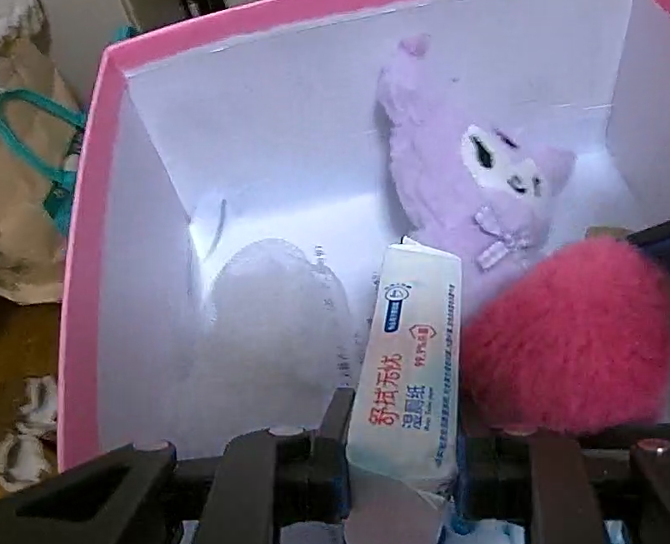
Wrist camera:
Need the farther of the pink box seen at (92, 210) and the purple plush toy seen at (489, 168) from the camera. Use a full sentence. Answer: Of the pink box seen at (92, 210) and the purple plush toy seen at (489, 168), the one sitting further away is the purple plush toy.
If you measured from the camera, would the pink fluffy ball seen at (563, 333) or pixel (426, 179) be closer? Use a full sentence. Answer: Between the pink fluffy ball seen at (563, 333) and pixel (426, 179), the one more in the foreground is the pink fluffy ball seen at (563, 333).
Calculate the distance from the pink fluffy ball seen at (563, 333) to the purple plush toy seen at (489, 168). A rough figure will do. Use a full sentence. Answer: Measured in 3D, the distance from the pink fluffy ball seen at (563, 333) to the purple plush toy seen at (489, 168) is 9 centimetres.
